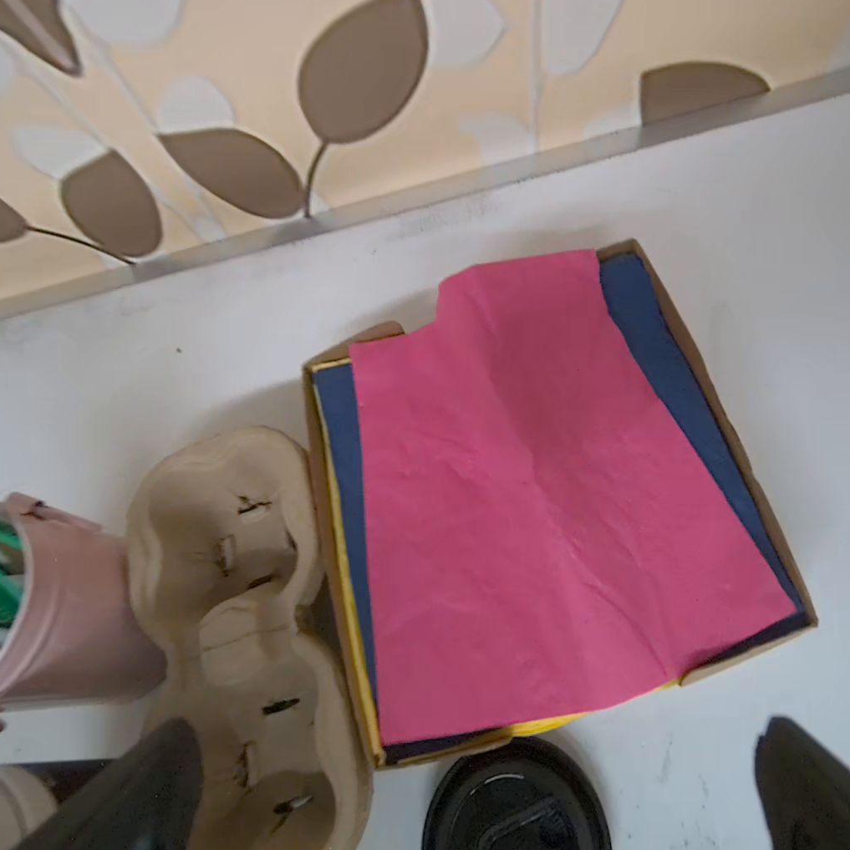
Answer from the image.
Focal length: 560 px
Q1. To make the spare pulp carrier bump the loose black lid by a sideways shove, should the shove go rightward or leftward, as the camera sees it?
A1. rightward

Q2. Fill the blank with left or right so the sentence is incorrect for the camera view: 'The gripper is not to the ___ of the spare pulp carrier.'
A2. right

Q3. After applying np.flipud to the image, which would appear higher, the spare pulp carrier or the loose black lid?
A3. the loose black lid

